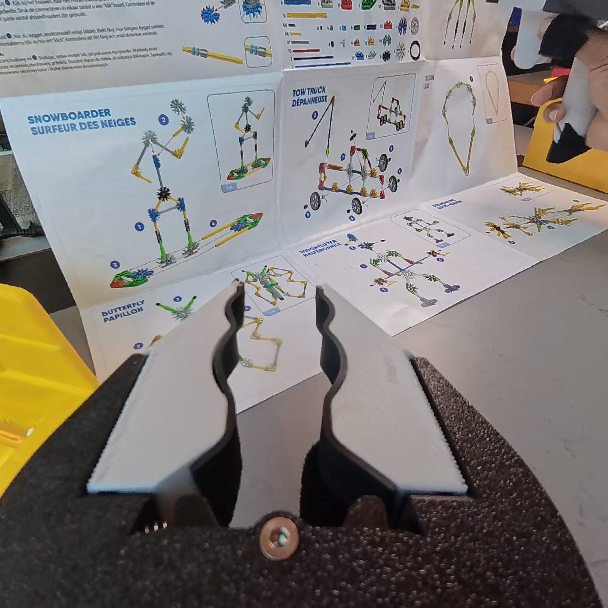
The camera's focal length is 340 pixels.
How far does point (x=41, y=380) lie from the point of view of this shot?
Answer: 15.4 cm
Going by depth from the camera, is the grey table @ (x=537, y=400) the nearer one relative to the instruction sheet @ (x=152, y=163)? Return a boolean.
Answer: True
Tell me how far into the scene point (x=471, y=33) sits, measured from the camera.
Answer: 41.7 cm
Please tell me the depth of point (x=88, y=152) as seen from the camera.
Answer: 22.9 cm
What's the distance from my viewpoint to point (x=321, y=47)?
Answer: 28.1 cm
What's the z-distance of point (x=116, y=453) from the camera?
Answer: 6.5 cm
